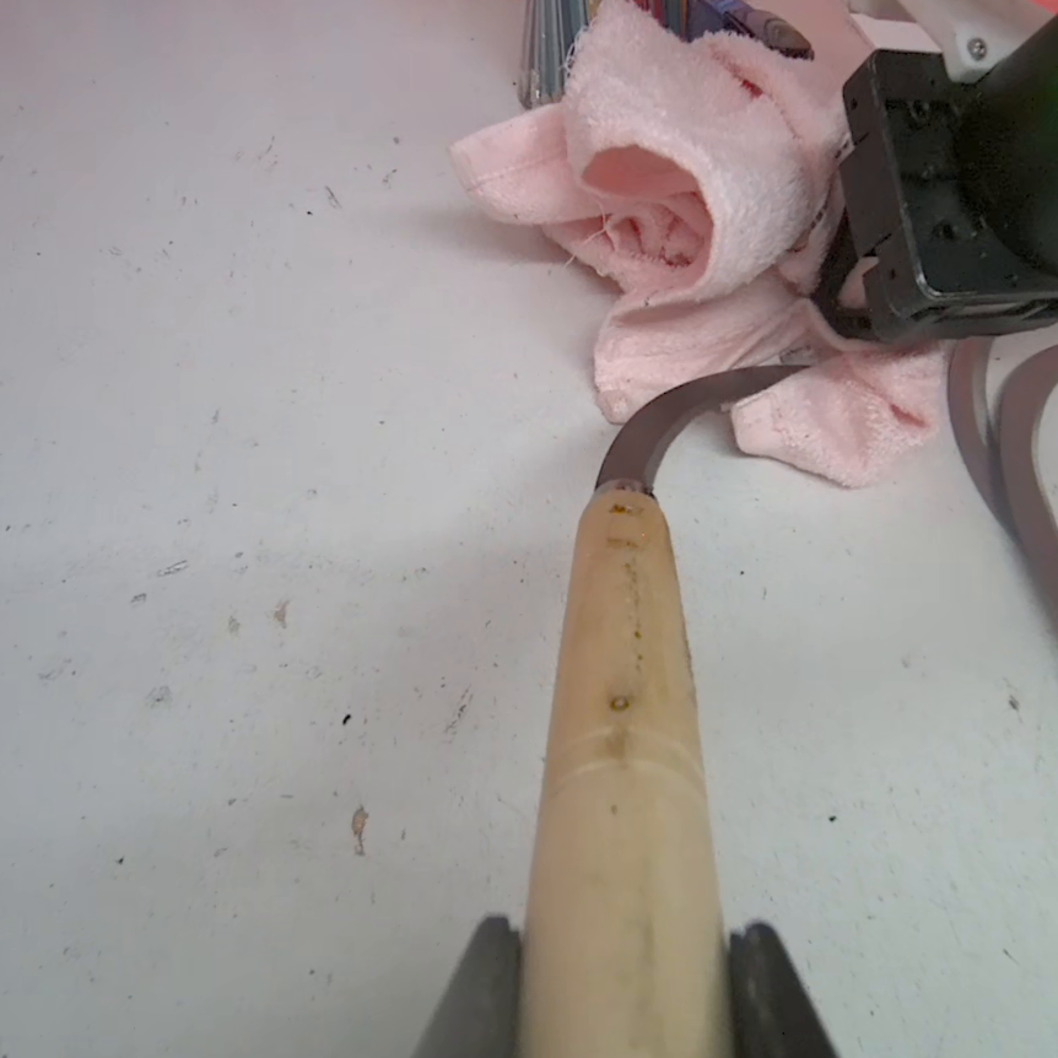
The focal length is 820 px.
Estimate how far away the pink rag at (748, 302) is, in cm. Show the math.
Real size ≈ 16.4 cm
Endpoints: (583, 33), (861, 485)
Apparent size = √((861 − 583)² + (485 − 33)²) = 531 px
Distance = focal length × real size / apparent size = 820 × 16.4 / 531 = 25.3 cm
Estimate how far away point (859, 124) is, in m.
0.229
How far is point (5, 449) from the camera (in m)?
0.255
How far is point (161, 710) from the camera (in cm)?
21.0
